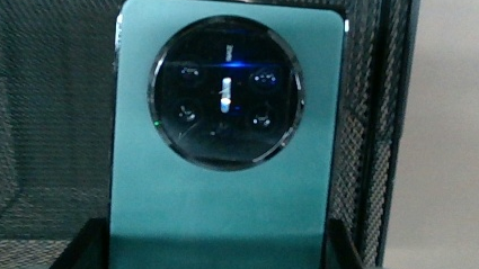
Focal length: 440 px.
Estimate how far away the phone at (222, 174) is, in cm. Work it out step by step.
True size ≈ 7.1 cm
Edges: (112, 170), (329, 179)
Size in pixels = sqrt((329 - 112)^2 + (179 - 170)^2) = 217 px
Depth = focal length * true size / size in pixels = 440 * 7.1 / 217 = 14.4 cm
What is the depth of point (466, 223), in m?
0.38
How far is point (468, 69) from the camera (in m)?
0.35
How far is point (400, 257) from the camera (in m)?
0.39
